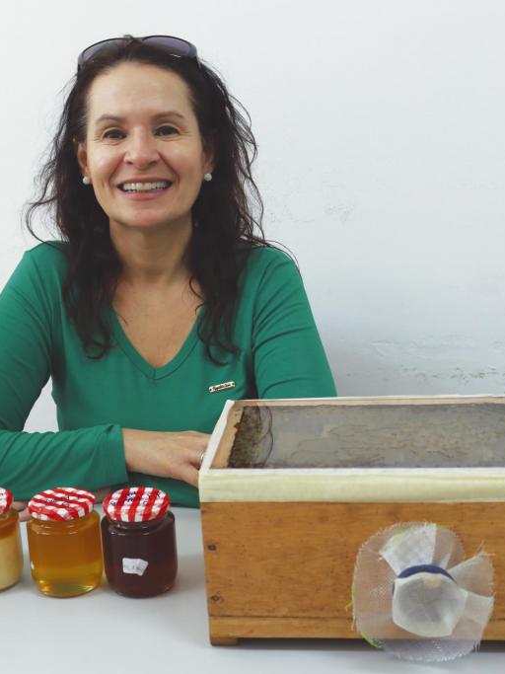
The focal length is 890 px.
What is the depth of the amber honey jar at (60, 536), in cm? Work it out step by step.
Opposite edges: (65, 487), (65, 598)
Physical size ≈ 12.8 cm
Apparent size = 598 - 487 = 111 px
Distance = focal length × physical size / apparent size = 890 × 12.8 / 111 = 102.6 cm
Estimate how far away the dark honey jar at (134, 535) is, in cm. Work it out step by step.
Opposite edges: (139, 486), (139, 598)
Physical size ≈ 12.6 cm
Apparent size = 598 - 486 = 112 px
Distance = focal length × physical size / apparent size = 890 × 12.6 / 112 = 100.1 cm
